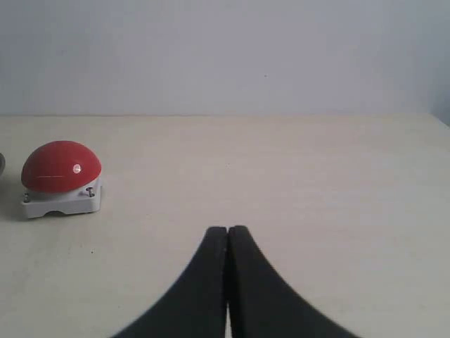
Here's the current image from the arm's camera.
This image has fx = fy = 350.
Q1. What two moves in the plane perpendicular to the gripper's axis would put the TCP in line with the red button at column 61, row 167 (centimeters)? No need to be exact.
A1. left by 18 cm; down by 7 cm

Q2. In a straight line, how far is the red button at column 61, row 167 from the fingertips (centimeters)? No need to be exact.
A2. 33 cm

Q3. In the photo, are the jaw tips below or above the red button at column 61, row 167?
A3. below

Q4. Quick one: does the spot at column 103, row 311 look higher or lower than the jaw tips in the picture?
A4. lower

